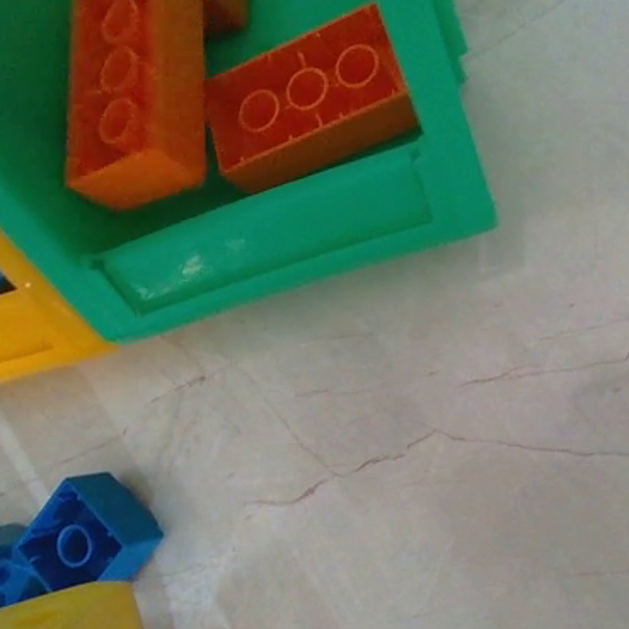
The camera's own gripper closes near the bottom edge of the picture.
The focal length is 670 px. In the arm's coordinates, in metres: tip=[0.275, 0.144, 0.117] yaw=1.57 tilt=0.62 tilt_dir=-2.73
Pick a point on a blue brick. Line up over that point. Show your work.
Blue brick: pixel (92, 534)
Spot straight below the gripper: (521, 517)
Gap right in the image ≈ -0.132 m
Gap up in the image ≈ -0.007 m
Image right, in the arm's axes = (cos(yaw), sin(yaw)) = (cos(1.57), sin(1.57)) = (0.001, 1.000)
Image up, in the arm's axes = (-sin(yaw), cos(yaw)) = (-1.000, 0.001)
Move = gap right × image right + gap up × image up = -0.132 × (0.001, 1.000) + (-0.007) × (-1.000, 0.001) = (0.007, -0.132) m
New position = tip + move = (0.275, 0.144) + (0.007, -0.132) = (0.282, 0.012) m
Length of the move = √(0.007² + (-0.132)²) = 0.132 m
Lined up before moving (within 0.02 m)? 0.132 ≥ 0.02, so no
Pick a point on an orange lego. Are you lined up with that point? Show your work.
Orange lego: pixel (135, 154)
Spot straight below the gripper: (521, 517)
Gap right in the image ≈ -0.092 m
Gap up in the image ≈ 0.098 m
Image right, in the arm's axes = (cos(yaw), sin(yaw)) = (cos(1.57), sin(1.57)) = (0.001, 1.000)
Image up, in the arm's axes = (-sin(yaw), cos(yaw)) = (-1.000, 0.001)
Move = gap right × image right + gap up × image up = -0.092 × (0.001, 1.000) + 0.098 × (-1.000, 0.001) = (-0.098, -0.092) m
New position = tip + move = (0.275, 0.144) + (-0.098, -0.092) = (0.177, 0.052) m
Length of the move = √((-0.098)² + (-0.092)²) = 0.134 m
Lined up (within 0.02 m)? 0.134 ≥ 0.02, so no
